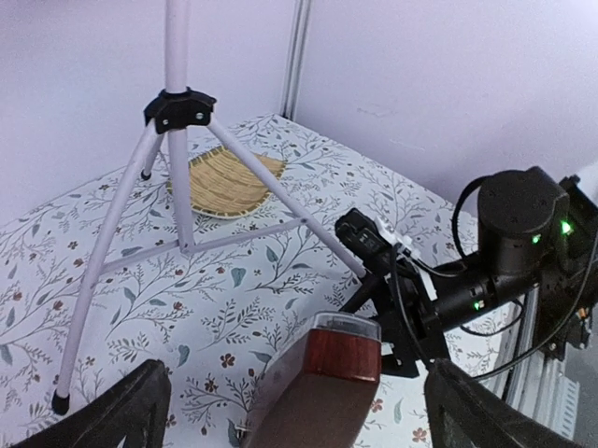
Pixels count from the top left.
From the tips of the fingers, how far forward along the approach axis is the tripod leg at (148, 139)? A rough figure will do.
Roughly 7 inches.
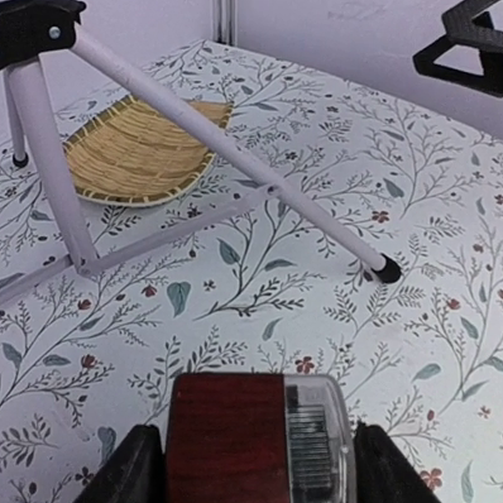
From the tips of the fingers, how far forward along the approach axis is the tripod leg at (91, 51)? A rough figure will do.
Roughly 6 inches.
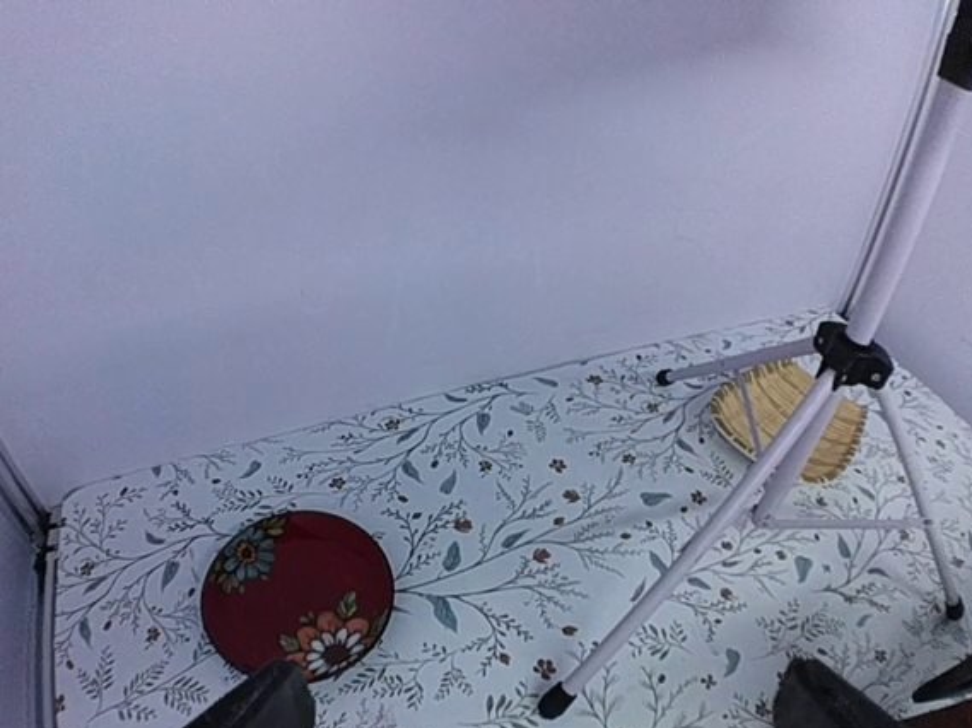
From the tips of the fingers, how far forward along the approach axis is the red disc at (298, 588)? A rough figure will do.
Roughly 10 inches.
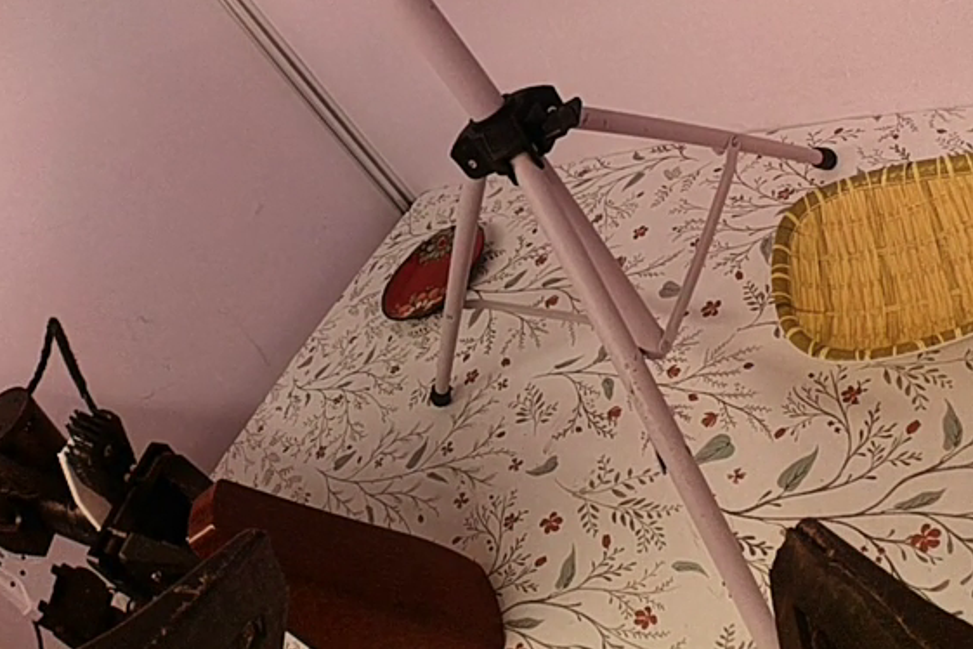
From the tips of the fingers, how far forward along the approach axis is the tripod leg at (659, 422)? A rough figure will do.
Roughly 5 inches.
